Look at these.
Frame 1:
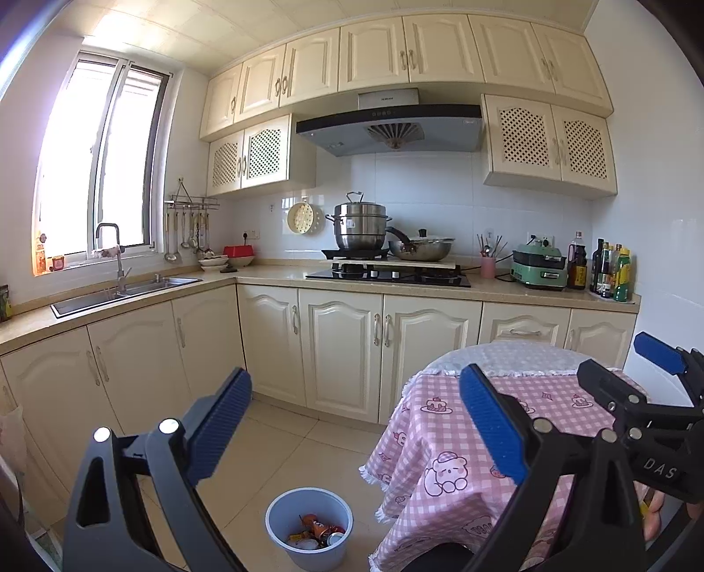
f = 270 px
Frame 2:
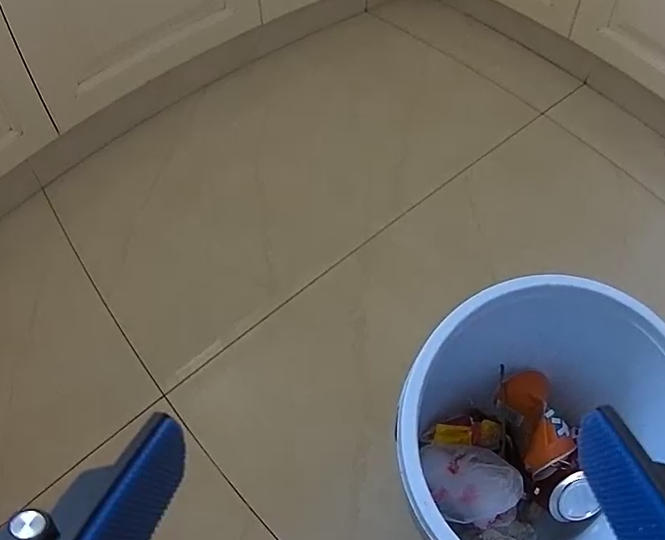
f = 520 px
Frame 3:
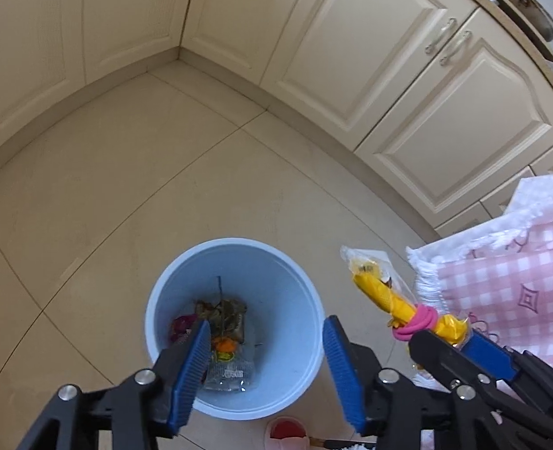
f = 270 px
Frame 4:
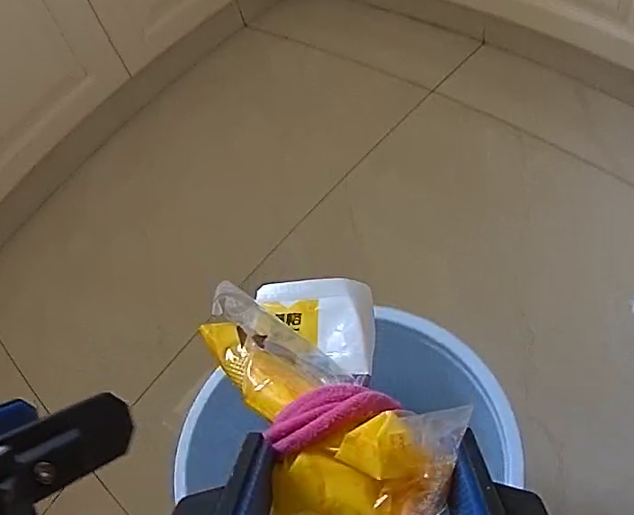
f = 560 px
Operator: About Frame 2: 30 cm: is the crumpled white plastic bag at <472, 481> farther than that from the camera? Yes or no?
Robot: Yes.
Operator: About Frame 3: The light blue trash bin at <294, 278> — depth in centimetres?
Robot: 40.1
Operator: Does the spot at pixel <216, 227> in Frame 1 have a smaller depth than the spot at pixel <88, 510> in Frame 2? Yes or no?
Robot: No.
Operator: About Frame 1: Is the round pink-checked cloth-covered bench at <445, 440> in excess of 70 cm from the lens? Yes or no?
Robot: No.
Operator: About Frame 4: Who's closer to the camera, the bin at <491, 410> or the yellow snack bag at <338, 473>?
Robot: yellow snack bag
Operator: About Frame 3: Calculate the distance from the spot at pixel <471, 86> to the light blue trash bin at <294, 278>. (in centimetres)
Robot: 69.5
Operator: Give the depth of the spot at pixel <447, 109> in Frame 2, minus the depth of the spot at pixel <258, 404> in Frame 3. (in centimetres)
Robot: 57.1
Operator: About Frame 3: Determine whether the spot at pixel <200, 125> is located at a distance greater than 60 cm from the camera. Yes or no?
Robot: Yes.
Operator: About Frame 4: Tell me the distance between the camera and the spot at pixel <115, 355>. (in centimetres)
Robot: 76.1
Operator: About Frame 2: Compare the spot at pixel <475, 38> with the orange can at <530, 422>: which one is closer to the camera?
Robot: orange can at <530, 422>
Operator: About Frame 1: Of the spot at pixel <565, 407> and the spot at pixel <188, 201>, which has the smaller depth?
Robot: spot at pixel <565, 407>
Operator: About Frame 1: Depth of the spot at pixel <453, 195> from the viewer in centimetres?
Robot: 145.6
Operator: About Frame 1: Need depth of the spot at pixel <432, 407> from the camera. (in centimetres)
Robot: 42.8
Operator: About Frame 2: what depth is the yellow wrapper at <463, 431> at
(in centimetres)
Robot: 51.5
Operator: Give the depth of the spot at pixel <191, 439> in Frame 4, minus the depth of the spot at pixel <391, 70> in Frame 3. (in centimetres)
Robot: -25.0
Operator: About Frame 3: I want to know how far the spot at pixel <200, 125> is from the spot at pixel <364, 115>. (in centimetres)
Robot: 52.0
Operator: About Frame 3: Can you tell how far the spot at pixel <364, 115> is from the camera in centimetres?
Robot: 78.6
